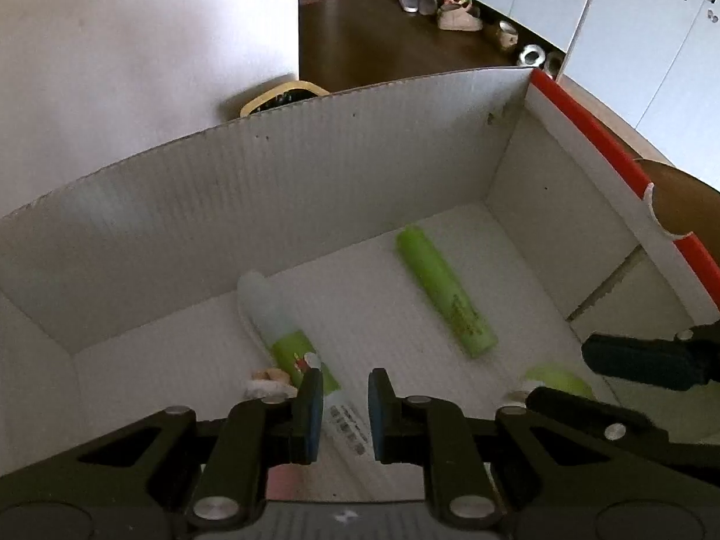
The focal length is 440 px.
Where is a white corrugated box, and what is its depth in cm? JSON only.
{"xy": [94, 303], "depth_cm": 18.5}
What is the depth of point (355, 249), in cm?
25.5
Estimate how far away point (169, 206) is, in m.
0.17
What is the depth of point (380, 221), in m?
0.25
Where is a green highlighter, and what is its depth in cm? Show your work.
Pixel: (425, 261)
Edges: (403, 229), (486, 350)
Apparent size = √((486 - 403)² + (350 - 229)²) = 147 px
Actual size ≈ 8.3 cm
Depth = focal length · actual size / apparent size = 440 · 8.3 / 147 = 24.8 cm
